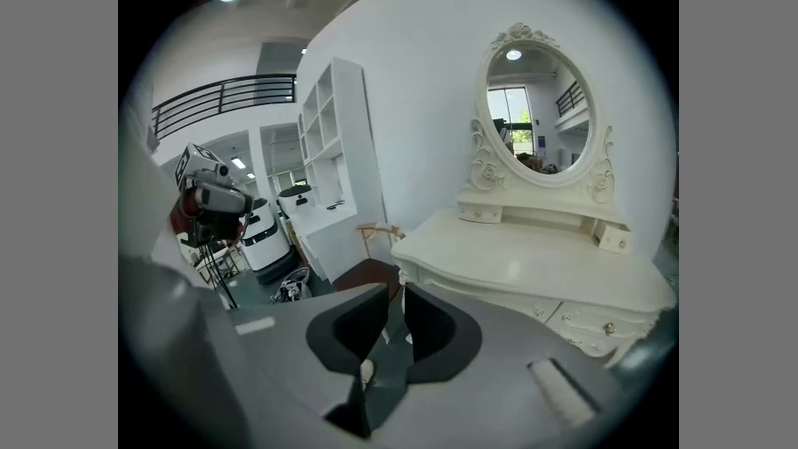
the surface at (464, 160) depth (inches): 23.3
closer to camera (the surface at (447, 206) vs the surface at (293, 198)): surface at (447, 206)
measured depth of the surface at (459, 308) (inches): 2.5
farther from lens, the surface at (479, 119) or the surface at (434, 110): surface at (434, 110)
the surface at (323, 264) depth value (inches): 30.1
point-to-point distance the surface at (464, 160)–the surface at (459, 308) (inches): 27.9
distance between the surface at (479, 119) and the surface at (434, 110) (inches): 10.5
